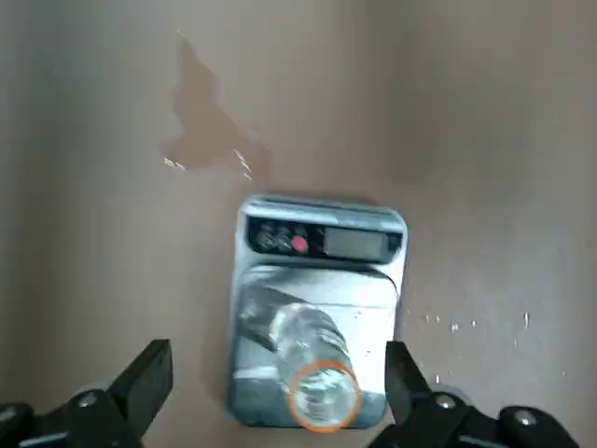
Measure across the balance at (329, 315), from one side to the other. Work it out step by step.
Actual size: about 15.0 cm
Opposite edges: (231, 307), (394, 321)
Size in the image = sqrt((394 - 231)^2 + (321 - 307)^2) = 164 px
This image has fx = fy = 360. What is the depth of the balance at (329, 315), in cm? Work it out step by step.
Depth = focal length * actual size / size in the image = 360 * 15.0 / 164 = 32.9 cm
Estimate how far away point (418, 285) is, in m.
0.348
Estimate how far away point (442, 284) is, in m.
0.350
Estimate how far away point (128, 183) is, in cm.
31.9
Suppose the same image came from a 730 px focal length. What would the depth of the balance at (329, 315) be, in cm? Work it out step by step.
Depth = focal length * actual size / size in the image = 730 * 15.0 / 164 = 66.8 cm
